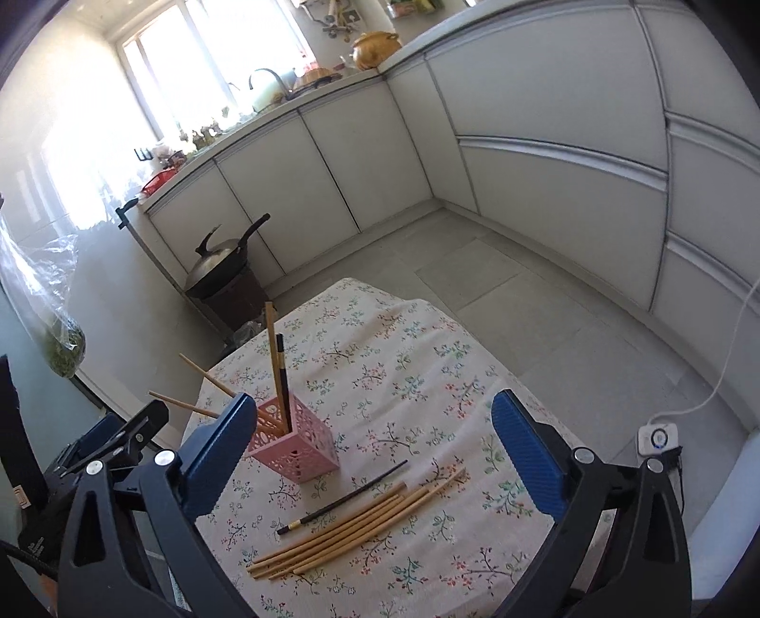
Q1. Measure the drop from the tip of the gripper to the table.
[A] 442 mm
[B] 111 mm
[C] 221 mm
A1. C

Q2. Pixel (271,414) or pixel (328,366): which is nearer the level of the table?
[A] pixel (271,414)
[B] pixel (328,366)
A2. B

